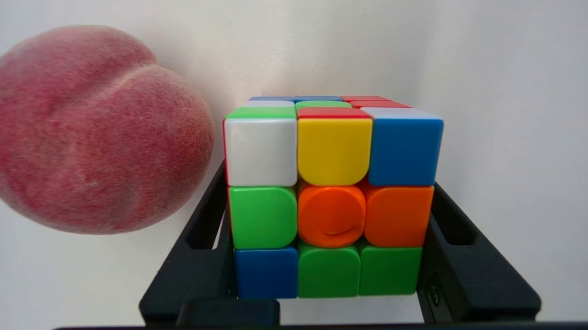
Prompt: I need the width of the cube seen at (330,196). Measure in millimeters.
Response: 20 millimeters

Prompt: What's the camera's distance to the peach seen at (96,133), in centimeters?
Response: 8.1 centimeters

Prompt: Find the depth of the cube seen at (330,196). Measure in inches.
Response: 3.3 inches

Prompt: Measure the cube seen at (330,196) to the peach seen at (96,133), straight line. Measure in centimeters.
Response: 6.7 centimeters

